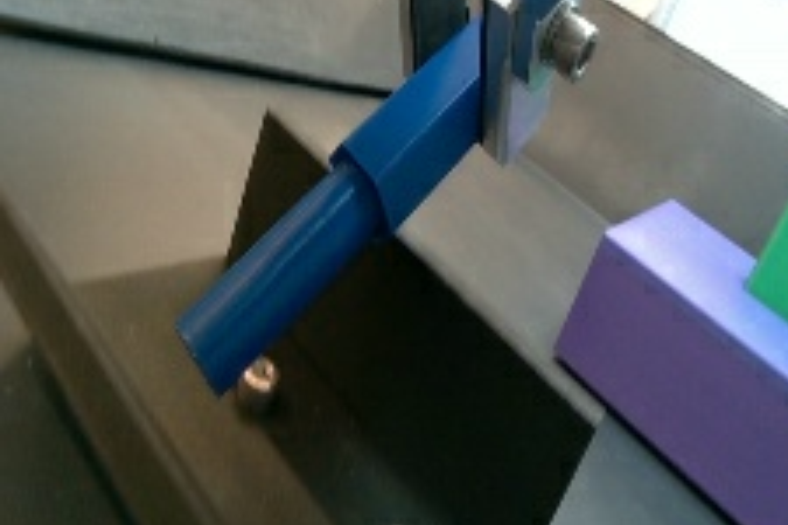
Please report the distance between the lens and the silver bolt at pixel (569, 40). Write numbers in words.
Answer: five inches
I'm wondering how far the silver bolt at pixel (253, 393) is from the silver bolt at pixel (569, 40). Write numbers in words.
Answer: four inches
